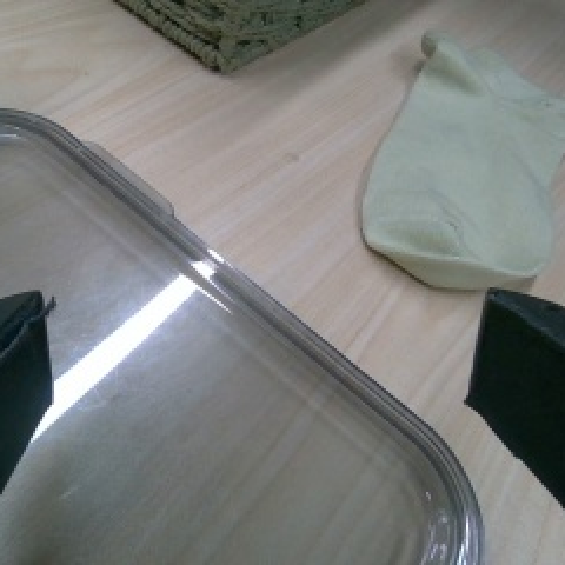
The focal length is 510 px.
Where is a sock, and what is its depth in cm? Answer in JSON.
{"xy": [455, 205], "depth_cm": 21.1}
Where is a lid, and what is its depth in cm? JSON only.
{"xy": [224, 453], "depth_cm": 13.3}
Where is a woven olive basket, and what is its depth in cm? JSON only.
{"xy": [231, 29], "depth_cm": 20.8}
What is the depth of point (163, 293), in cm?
15.6
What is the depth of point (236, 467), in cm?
13.1
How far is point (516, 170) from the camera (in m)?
0.234
